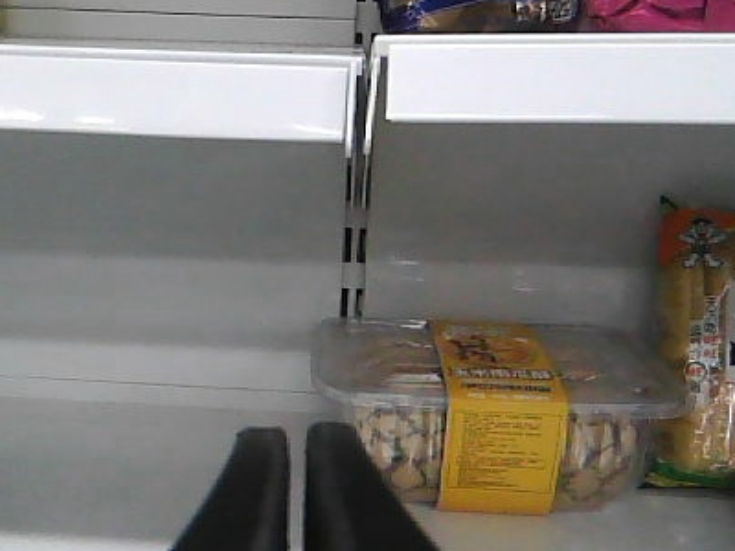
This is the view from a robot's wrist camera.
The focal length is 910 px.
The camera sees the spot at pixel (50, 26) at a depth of 66 centimeters.
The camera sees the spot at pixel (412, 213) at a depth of 71 centimeters.
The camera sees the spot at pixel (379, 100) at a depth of 33 centimeters.
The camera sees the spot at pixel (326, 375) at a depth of 61 centimeters.
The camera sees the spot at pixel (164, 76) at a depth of 33 centimeters.
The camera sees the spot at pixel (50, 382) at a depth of 75 centimeters.
